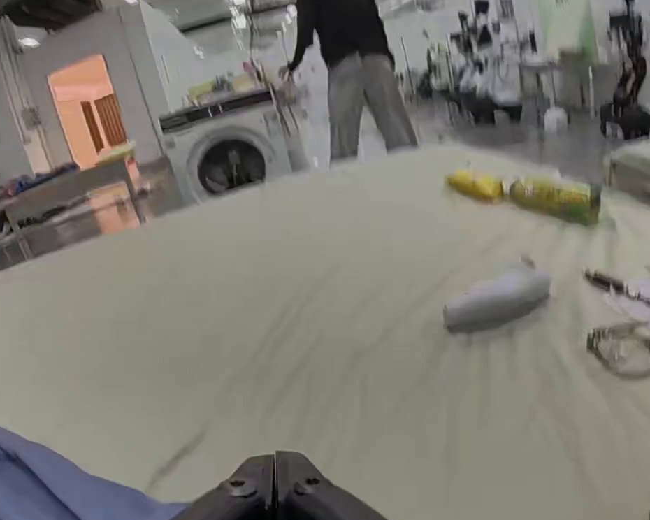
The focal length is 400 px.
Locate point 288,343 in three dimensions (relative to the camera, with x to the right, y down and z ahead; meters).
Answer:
(-0.037, 0.086, 0.402)

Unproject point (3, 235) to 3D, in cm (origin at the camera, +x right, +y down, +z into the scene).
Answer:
(-470.9, -45.1, 456.2)

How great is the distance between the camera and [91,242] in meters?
0.940

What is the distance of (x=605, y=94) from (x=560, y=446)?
5.329 metres

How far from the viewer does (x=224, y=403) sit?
0.336 metres

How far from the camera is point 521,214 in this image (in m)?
0.588

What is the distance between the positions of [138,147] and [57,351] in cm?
667.2

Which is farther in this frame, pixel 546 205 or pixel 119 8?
pixel 119 8

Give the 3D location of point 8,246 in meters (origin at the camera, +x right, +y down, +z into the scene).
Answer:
(-4.429, -0.267, 4.396)

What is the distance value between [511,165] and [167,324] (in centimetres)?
76.3

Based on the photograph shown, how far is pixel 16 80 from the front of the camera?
4846 millimetres

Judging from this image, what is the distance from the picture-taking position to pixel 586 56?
3783mm

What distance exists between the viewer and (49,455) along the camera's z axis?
287 mm

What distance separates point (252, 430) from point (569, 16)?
5.696 meters

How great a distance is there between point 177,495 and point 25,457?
18.5cm

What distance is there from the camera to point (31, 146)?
518.9cm

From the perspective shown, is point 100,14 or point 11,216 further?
point 100,14

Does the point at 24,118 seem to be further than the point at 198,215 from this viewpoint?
Yes

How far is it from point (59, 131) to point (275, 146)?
5971 millimetres

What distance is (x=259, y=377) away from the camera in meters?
0.362

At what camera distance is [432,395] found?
30.4cm

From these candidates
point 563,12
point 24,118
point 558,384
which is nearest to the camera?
point 558,384

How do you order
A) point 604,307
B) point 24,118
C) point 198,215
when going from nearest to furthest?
point 604,307 → point 198,215 → point 24,118
